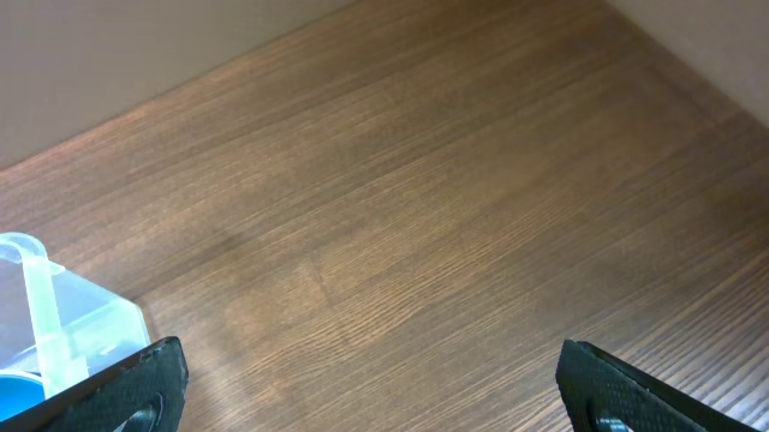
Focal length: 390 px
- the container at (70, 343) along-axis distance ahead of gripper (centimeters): 10.8
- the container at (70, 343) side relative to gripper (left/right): left
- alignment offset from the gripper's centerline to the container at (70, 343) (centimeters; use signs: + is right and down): [-19.0, 9.8]
